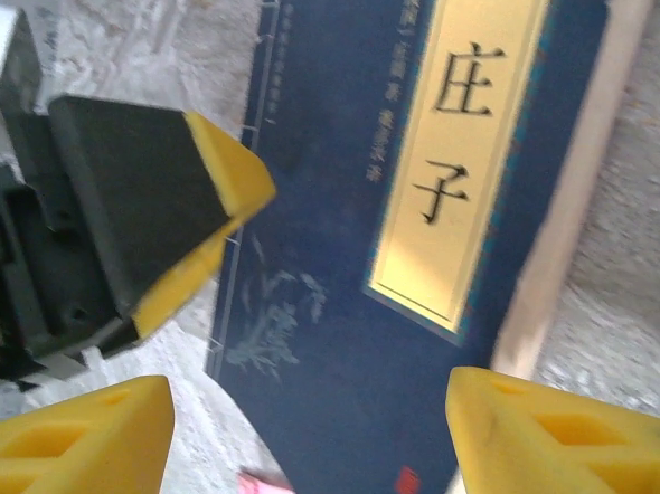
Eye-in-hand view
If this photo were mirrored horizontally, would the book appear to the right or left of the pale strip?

Right.

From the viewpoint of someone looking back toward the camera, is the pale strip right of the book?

No.

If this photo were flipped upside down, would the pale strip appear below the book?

Yes.

